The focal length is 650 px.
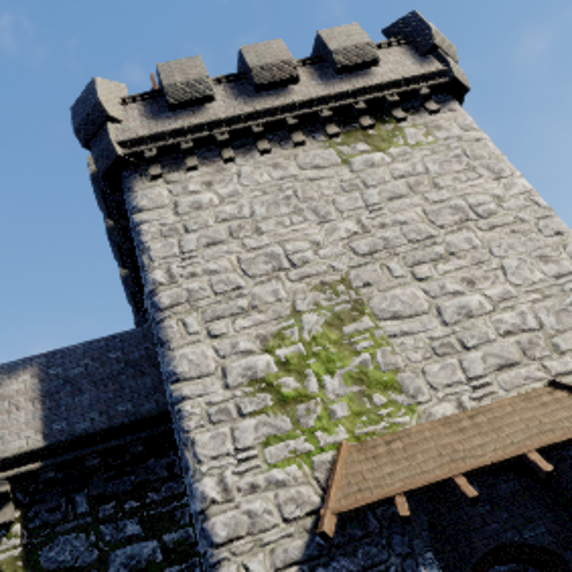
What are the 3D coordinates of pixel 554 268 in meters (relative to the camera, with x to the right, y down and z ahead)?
(5.83, -0.49, 14.78)

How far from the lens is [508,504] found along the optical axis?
41.3ft

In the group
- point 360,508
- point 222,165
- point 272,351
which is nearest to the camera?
point 360,508

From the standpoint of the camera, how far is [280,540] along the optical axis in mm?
11409

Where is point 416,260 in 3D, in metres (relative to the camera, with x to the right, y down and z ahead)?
(2.89, -0.67, 14.96)

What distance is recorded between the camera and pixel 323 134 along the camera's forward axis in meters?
17.7

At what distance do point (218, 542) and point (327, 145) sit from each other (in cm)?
1032

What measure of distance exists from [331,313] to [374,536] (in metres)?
4.42

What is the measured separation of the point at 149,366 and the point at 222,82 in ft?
27.5

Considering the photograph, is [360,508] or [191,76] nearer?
[360,508]

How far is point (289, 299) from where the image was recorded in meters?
14.3

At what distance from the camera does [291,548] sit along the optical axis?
37.2ft

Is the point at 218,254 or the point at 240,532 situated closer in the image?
the point at 240,532

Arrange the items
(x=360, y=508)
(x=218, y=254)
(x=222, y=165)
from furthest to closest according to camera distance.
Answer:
(x=222, y=165), (x=218, y=254), (x=360, y=508)

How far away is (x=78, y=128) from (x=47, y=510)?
9.85 meters

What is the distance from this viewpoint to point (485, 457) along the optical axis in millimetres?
11461

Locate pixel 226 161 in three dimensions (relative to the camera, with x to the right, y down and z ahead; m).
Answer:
(-1.65, -3.39, 16.97)

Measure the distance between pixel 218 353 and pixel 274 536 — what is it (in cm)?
364

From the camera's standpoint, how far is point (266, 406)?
12.8m

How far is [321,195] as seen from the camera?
53.4ft

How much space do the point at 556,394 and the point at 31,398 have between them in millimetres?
11509

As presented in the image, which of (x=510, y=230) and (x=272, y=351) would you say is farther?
(x=510, y=230)

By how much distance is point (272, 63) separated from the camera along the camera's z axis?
717 inches
